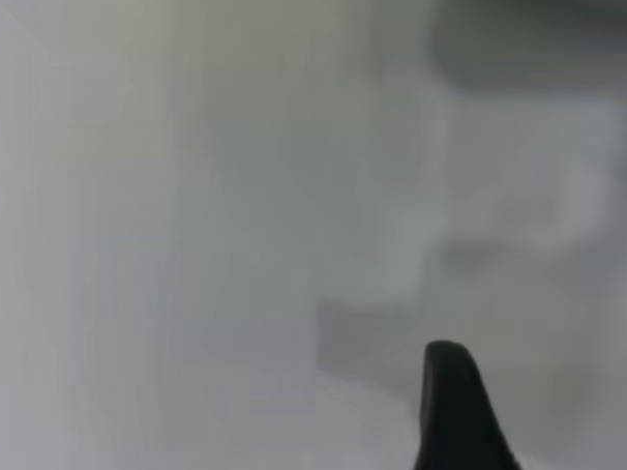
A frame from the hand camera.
- camera range to point (x=624, y=347): 15 cm
- point (x=235, y=422) depth estimate: 21 cm
- point (x=413, y=91) camera depth: 16 cm
- point (x=514, y=4) depth (from camera): 14 cm
- sensor-to-point (x=427, y=116) distance: 16 cm
- point (x=389, y=9) distance to camera: 15 cm
